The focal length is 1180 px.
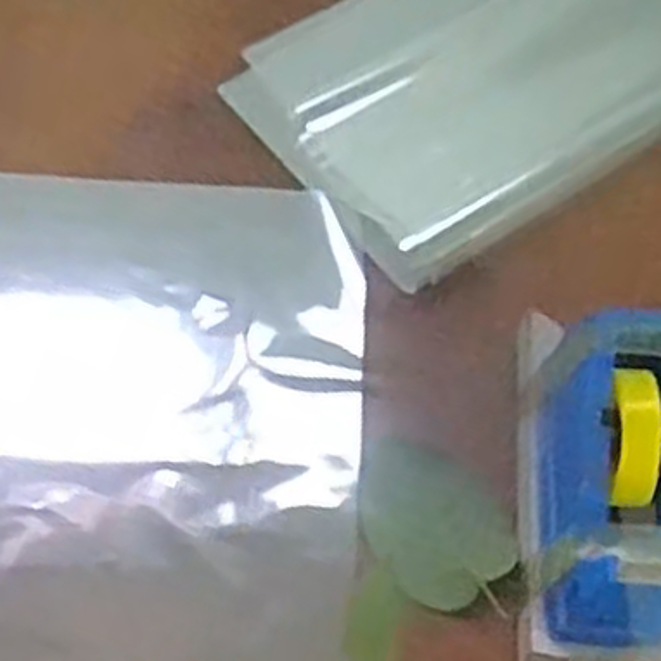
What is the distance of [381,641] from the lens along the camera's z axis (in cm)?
55.0

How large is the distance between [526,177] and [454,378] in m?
0.13

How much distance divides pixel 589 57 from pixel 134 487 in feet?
1.16

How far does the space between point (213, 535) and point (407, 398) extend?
0.12 metres

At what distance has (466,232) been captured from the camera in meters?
0.63

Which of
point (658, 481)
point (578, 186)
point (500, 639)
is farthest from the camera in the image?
point (578, 186)

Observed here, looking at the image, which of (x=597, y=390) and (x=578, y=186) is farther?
(x=578, y=186)

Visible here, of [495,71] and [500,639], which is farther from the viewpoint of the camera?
[495,71]

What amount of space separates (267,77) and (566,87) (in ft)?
0.56

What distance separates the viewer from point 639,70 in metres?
0.68

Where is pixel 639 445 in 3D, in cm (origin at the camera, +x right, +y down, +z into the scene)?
(12.5, 4.7, 47.1)

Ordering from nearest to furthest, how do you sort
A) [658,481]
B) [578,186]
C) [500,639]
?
[658,481] < [500,639] < [578,186]

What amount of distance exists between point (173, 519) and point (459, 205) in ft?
0.73

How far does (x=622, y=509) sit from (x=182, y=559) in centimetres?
21.5

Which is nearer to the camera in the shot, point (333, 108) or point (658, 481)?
point (658, 481)

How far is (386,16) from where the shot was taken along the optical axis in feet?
2.30

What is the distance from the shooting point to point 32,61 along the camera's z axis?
28.63 inches

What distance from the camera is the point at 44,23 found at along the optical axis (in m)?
0.73

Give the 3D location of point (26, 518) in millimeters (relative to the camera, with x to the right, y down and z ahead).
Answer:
(-144, 89, 570)

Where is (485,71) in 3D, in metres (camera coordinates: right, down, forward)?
(0.089, -0.148, 0.684)

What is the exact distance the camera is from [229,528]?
57.5 cm

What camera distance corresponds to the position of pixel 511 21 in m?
0.70

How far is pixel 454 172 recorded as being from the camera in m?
0.65
